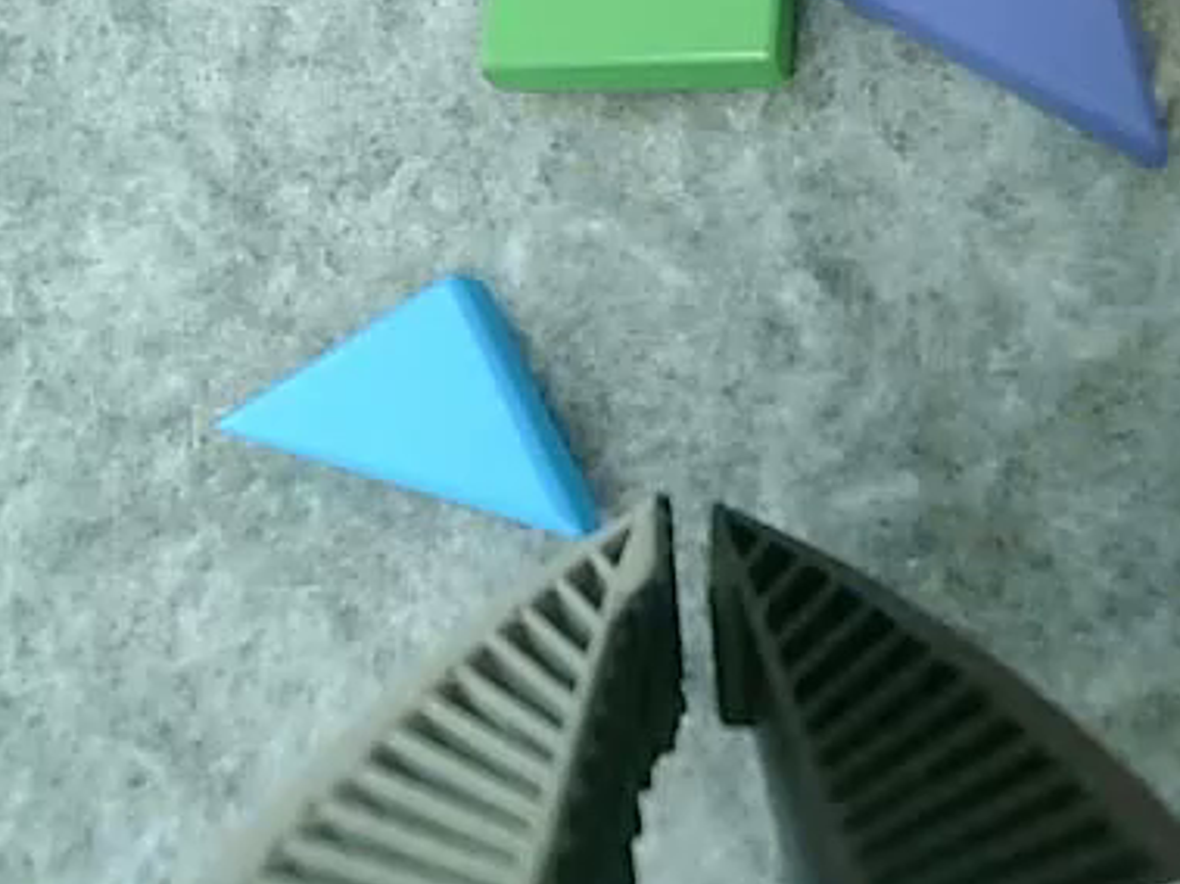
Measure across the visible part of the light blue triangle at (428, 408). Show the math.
True size ≈ 2.4 cm
Endpoints: (405, 486), (469, 274)
Size in pixels = √((469 - 405)² + (486 - 274)²) = 221 px
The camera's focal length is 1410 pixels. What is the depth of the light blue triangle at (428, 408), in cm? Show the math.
Distance = focal length · true size / size in pixels = 1410 · 2.4 / 221 = 15.3 cm
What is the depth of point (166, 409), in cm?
16.5
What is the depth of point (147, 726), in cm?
15.7
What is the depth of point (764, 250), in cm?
15.6
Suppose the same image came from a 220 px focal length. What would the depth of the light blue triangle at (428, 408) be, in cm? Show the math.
Distance = focal length · true size / size in pixels = 220 · 2.4 / 221 = 2.4 cm
